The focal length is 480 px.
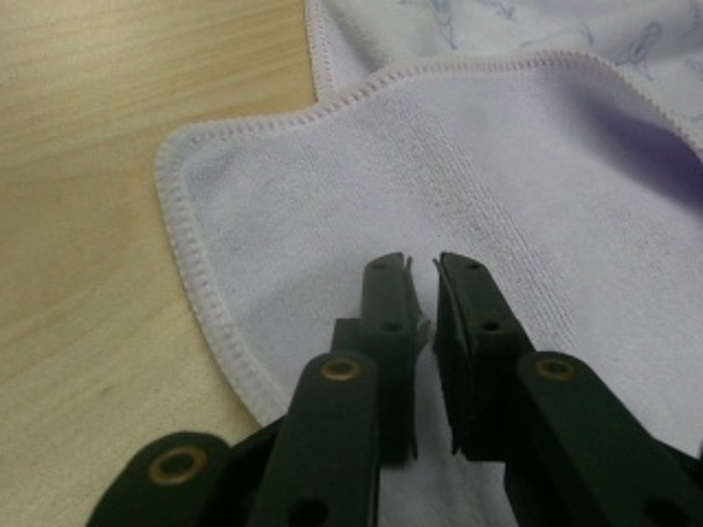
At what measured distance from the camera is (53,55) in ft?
0.429

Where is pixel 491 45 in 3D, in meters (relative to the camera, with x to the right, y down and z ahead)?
(0.054, -0.085, 0.181)

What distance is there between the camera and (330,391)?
0.065 m

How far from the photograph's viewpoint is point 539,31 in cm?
19.4

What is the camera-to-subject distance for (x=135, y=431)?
0.095 meters

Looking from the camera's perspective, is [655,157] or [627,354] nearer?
[627,354]

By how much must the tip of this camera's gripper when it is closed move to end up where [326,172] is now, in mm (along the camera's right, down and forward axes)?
(-22, -29, 7)

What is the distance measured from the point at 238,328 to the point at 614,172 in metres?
0.143

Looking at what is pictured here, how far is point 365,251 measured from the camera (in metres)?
0.107

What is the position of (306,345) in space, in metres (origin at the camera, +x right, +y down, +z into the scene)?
(-0.008, 0.016, 0.092)

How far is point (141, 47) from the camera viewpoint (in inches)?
5.52

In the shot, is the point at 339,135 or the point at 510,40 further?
the point at 510,40

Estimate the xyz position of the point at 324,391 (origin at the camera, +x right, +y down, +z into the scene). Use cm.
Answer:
(-0.4, 1.7, 6.5)

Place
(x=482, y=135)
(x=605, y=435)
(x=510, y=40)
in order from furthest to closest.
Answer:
1. (x=510, y=40)
2. (x=482, y=135)
3. (x=605, y=435)

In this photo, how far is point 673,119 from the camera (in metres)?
0.164

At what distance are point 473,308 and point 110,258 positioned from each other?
81 mm

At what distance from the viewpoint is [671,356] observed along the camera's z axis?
12.3cm

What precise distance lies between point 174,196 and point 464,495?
8.4cm

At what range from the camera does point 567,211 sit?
147mm

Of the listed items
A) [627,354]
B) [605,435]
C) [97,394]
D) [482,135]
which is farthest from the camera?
[482,135]

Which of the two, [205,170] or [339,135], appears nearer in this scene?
[205,170]

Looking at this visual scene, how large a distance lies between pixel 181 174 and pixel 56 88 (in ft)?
0.170

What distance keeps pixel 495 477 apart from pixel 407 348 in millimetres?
33

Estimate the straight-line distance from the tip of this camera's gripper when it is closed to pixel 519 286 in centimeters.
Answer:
2.7

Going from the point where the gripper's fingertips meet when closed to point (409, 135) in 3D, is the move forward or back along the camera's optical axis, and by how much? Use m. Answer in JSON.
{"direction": "forward", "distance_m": 0.024}

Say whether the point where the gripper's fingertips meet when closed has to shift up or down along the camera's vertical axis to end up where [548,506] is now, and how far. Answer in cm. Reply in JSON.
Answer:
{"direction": "down", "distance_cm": 2.5}
